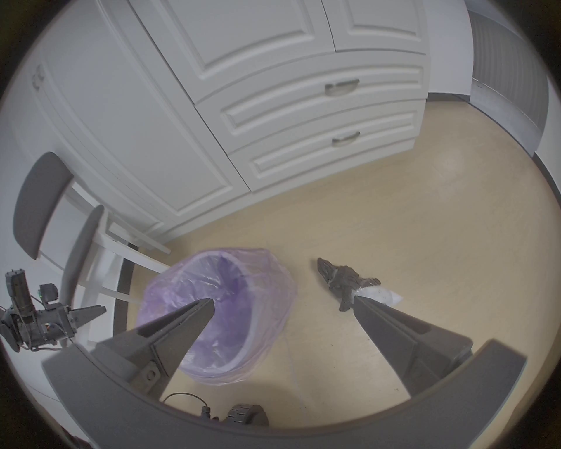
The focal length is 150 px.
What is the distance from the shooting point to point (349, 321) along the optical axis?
336 mm

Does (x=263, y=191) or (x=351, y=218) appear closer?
(x=351, y=218)

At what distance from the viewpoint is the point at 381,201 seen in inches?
18.67

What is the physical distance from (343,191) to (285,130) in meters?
0.31

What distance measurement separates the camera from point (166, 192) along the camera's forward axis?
0.49 m

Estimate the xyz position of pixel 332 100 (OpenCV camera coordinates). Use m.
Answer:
(0.151, -0.364, 0.352)

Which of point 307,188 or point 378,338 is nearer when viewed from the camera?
point 378,338

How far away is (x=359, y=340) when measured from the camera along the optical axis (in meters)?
0.30

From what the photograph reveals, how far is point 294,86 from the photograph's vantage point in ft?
1.02

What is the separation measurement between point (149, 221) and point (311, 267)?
0.73 m

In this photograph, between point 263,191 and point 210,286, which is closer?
point 210,286

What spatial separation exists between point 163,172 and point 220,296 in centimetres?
45.2

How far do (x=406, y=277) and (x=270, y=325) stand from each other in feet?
1.28

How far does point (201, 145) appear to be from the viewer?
0.39 meters

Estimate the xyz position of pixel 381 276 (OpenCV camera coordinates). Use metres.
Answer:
(0.280, 0.144, 0.363)

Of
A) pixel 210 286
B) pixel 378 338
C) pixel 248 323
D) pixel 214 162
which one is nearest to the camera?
pixel 378 338

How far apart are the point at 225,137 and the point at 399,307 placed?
0.68 meters

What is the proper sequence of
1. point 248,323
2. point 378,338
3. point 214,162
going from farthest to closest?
point 214,162
point 248,323
point 378,338

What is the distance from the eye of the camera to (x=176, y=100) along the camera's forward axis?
0.884 feet

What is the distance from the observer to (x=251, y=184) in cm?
56.0

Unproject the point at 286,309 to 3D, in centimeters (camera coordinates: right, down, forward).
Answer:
(0.9, 14.1, 23.4)

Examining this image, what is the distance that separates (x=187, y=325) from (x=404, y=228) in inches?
22.09

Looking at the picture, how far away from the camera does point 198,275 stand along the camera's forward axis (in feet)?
0.99
